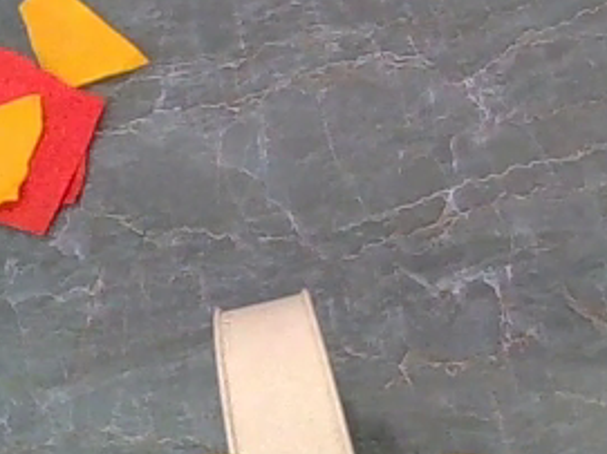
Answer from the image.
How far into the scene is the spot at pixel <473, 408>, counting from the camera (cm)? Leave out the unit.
26.3

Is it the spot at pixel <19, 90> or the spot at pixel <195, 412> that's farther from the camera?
spot at pixel <19, 90>

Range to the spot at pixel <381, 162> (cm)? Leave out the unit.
30.1

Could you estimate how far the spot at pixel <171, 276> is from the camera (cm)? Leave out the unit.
30.0

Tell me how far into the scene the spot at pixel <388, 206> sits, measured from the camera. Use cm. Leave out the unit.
29.4

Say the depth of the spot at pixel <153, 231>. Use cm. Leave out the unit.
30.8

